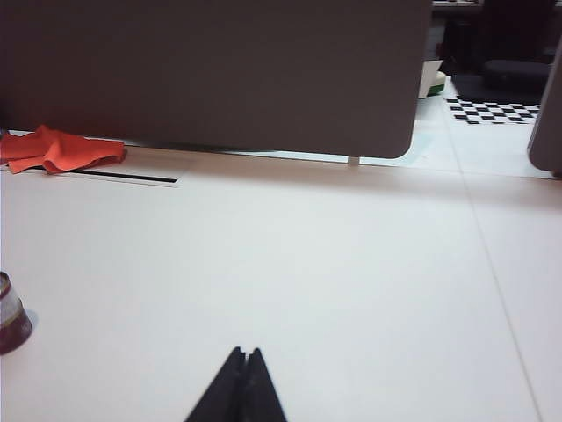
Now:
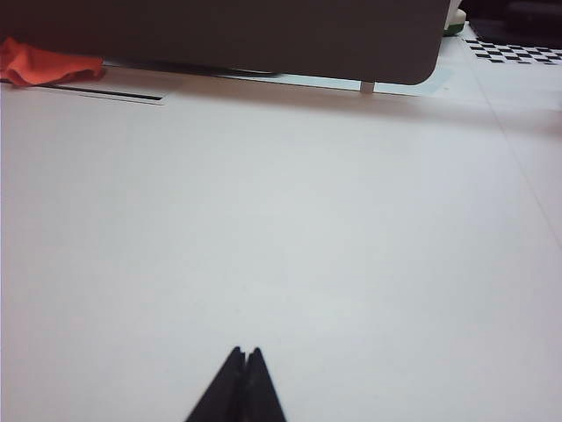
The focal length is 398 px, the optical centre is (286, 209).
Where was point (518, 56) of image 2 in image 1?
[493, 116]
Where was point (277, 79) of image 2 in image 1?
[275, 153]
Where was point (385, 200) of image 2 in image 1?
[365, 278]
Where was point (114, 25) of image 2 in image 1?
[134, 115]
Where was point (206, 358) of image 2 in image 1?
out of view
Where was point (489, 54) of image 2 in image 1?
[467, 115]
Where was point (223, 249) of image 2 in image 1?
[232, 331]
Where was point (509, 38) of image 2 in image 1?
[487, 94]
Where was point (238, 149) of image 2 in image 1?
[242, 230]
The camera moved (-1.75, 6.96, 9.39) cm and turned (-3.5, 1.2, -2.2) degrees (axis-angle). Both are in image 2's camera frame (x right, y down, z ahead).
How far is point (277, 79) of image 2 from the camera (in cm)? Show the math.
Same point in image 1: (275, 153)
Lens distortion: small
Without the rotation = (275, 153) rotated by (3.5, -1.2, 2.2) degrees = (269, 127)
Parallax in y = 127 - 79 = 48 px
Pixels from centre = 127 - 209 = -82 px
Depth = (focal length * move down - pixels from centre * move ahead) / parallax = (398 * 6.96 - (-82) * 9.39) / 48 = (2770.08 - (-769.98)) / 48 = 3540.06 / 48 = 73.8 cm
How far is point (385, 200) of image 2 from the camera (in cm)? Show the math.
Same point in image 1: (365, 278)
Lens distortion: small
Without the rotation = (365, 278) rotated by (3.5, -1.2, 2.2) degrees = (354, 256)
Parallax in y = 256 - 200 = 56 px
Pixels from centre = 256 - 209 = 47 px
Depth = (focal length * move down - pixels from centre * move ahead) / parallax = (398 * 6.96 - 47 * 9.39) / 56 = (2770.08 - 441.33) / 56 = 2328.75 / 56 = 41.6 cm
